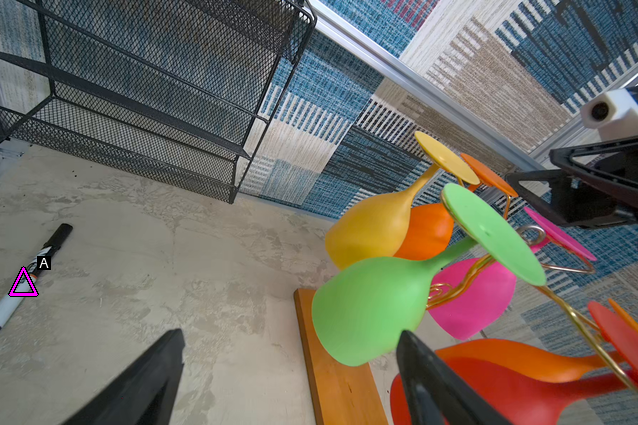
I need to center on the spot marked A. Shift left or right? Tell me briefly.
Easy: left.
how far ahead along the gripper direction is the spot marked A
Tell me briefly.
16.1 centimetres in the pointing direction.
